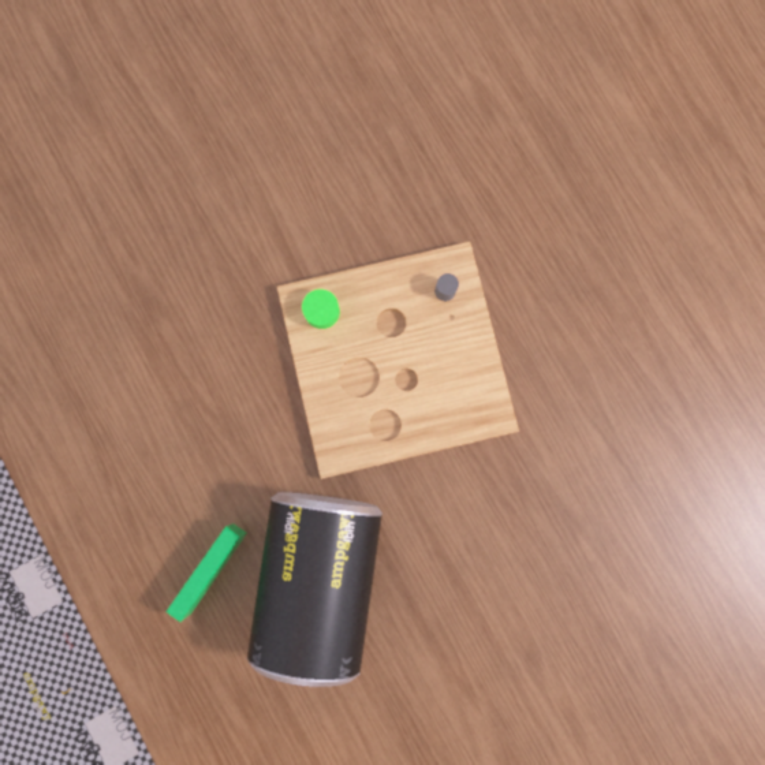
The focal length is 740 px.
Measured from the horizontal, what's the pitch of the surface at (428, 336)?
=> 0 deg
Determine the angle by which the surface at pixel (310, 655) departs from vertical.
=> 81 deg
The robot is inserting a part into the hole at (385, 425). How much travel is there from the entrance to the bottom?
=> 6 mm
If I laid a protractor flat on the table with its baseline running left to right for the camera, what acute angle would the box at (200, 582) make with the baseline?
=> 55 deg
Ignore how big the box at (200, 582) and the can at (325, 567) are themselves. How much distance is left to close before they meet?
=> 19 mm
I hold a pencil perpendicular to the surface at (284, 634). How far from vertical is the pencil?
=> 19 deg
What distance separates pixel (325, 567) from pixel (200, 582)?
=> 98 mm
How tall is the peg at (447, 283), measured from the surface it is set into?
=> 22 mm
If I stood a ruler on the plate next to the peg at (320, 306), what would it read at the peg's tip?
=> 17 mm
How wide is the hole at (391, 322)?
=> 22 mm
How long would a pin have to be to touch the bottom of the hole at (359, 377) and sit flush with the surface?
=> 5 mm
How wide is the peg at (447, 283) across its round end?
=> 15 mm
